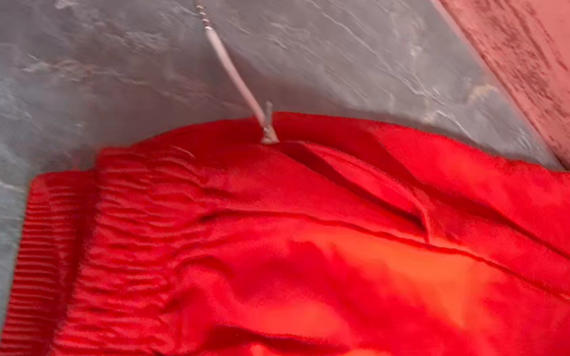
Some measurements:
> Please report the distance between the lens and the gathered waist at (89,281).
17.8 cm
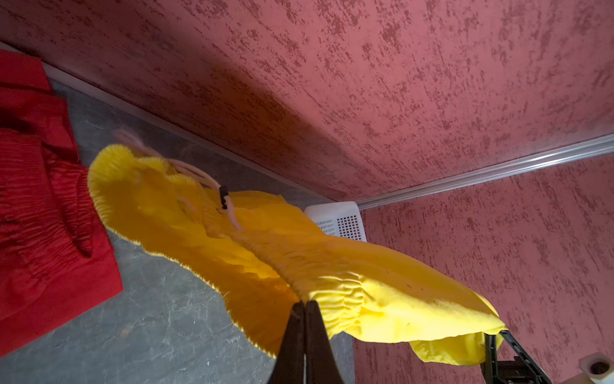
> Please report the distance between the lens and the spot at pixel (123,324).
34.2 cm
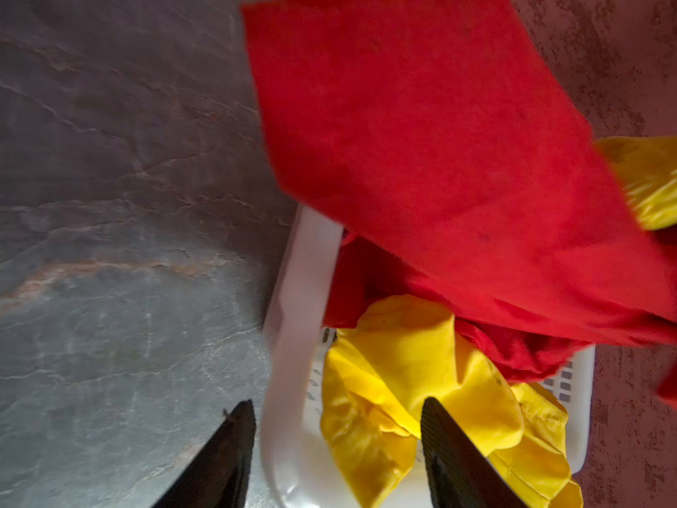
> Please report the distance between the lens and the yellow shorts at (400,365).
10.8 cm
